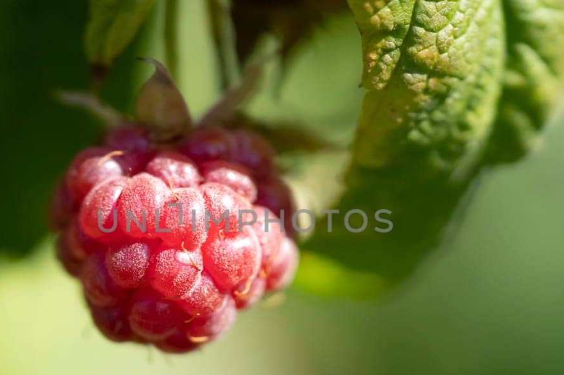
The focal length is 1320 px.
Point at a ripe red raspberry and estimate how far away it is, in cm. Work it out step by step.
Pixel: (174, 231)
Endpoints: (58, 248), (289, 217)
Span in pixels = sqrt((289 - 58)^2 + (248 - 217)^2) = 233 px
Actual span: about 1.8 cm
Depth = focal length * actual span / span in pixels = 1320 * 1.8 / 233 = 10.2 cm
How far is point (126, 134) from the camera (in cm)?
10.5
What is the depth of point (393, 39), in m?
0.095
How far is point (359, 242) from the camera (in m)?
0.114
